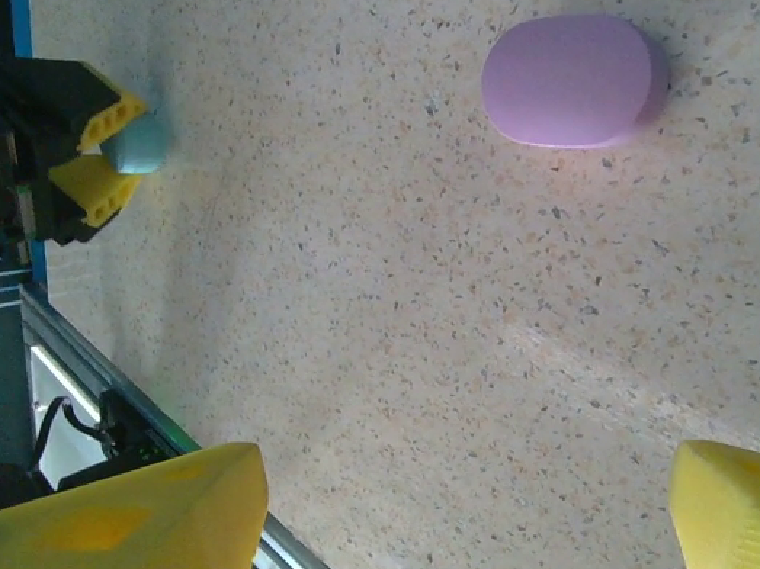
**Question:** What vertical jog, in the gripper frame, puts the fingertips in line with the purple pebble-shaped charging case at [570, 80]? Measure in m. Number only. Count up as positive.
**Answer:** +0.044

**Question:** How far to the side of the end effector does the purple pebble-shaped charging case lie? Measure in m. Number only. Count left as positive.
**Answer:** -0.033

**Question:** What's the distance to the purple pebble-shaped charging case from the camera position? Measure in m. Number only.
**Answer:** 0.175

